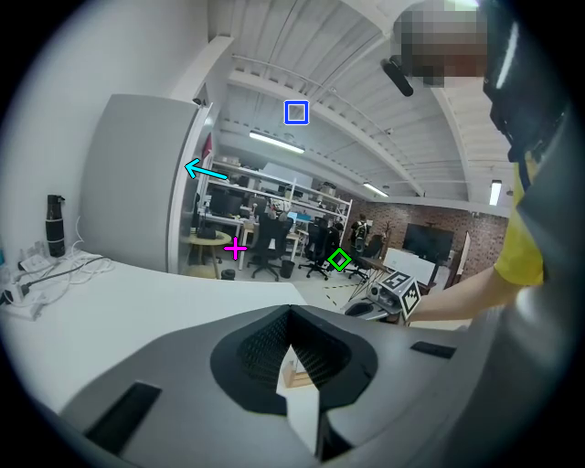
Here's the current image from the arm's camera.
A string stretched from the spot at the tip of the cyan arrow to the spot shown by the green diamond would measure 2.92 m.
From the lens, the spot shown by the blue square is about 2.05 m away.
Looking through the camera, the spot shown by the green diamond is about 2.88 m away.
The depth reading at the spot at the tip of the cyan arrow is 0.47 m.
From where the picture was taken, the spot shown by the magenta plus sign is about 2.58 m away.
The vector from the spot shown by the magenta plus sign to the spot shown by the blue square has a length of 2.80 m.
